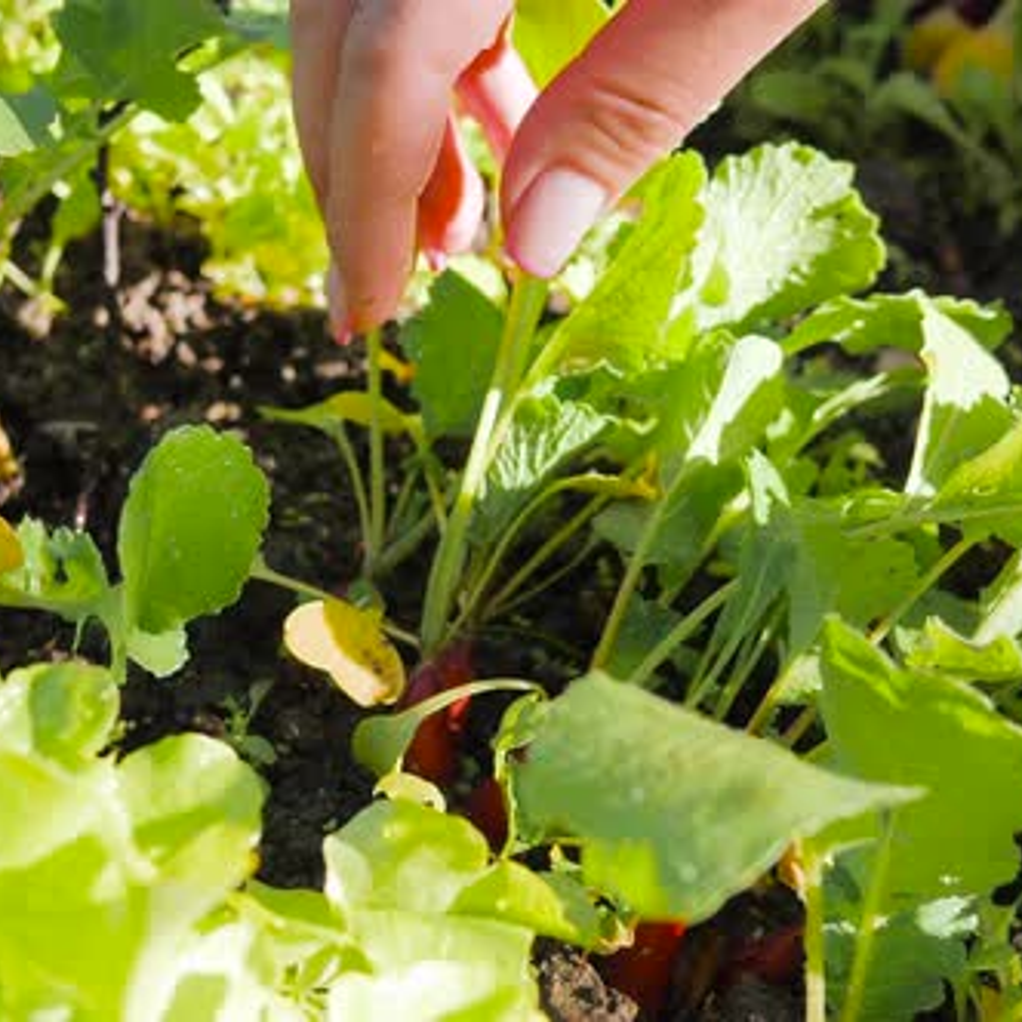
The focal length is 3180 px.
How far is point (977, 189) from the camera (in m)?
0.638
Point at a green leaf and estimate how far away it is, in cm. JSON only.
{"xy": [672, 798], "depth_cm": 36.5}
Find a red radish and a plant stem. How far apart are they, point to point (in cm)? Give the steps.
Red radish: at (441, 724), depth ≈ 47.3 cm
Plant stem: at (481, 460), depth ≈ 48.7 cm
Offset across the image ≈ 4.0 cm
Depth offset = 48.7 − 47.3 = 1.4 cm
Total distance = √(offset across the image² + depth offset²) = √(4.0² + 1.4²) = 4.2 cm
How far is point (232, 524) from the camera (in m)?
0.439
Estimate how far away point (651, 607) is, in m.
0.488
